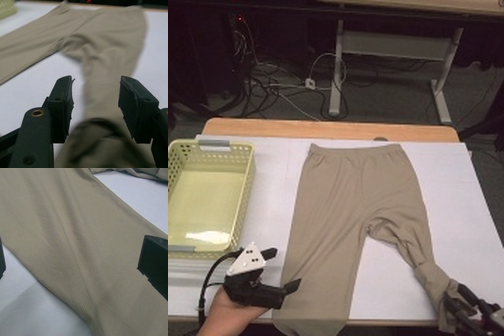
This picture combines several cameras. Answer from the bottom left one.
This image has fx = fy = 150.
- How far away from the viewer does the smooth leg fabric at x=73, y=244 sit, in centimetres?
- It's roughly 15.2 cm from the lens.
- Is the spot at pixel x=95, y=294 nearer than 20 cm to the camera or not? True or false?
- True.
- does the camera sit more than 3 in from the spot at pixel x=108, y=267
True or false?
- True.
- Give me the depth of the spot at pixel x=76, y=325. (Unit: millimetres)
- Looks like 108 mm.
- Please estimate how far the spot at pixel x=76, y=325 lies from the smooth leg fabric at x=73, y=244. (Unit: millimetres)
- It comes to 74 mm.
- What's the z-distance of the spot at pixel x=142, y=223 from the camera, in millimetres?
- About 203 mm from the camera.
